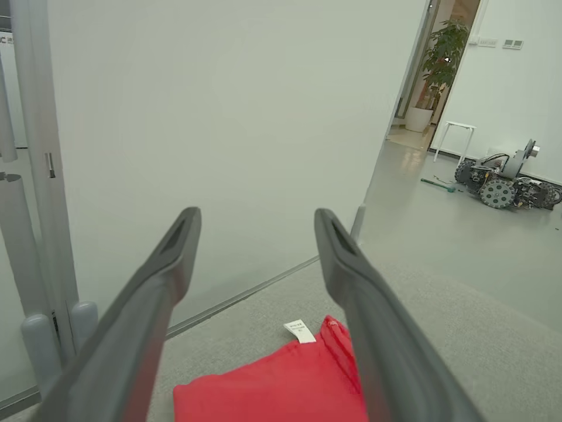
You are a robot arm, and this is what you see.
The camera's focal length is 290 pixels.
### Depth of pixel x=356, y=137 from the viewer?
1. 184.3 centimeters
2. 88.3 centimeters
2.

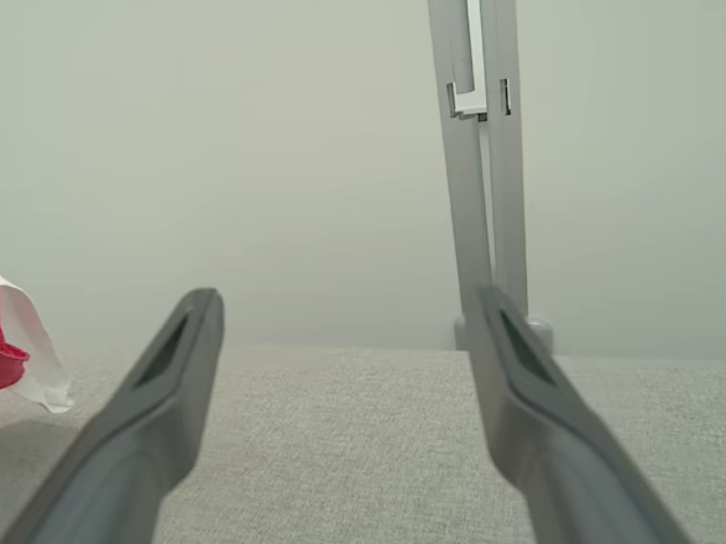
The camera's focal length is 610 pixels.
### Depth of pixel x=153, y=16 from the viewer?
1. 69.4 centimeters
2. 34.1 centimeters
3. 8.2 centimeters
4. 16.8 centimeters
1.

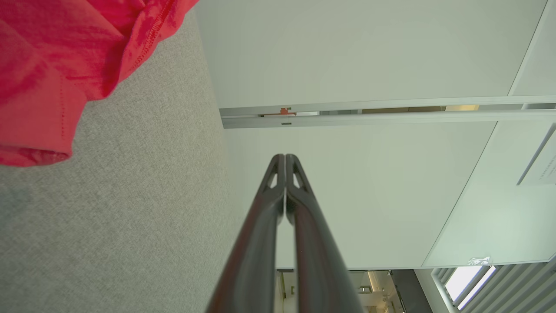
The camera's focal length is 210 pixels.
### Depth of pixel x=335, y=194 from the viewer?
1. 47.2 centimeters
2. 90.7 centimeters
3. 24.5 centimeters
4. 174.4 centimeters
2.

